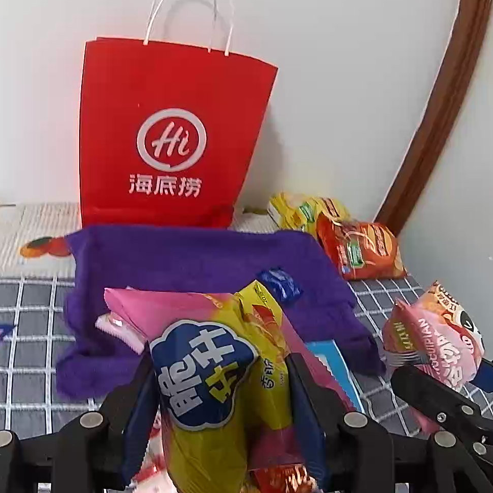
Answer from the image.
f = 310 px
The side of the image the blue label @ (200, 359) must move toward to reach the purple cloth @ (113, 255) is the left.
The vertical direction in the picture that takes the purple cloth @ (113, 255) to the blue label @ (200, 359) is down.
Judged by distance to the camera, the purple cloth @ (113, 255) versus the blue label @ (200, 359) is farther.
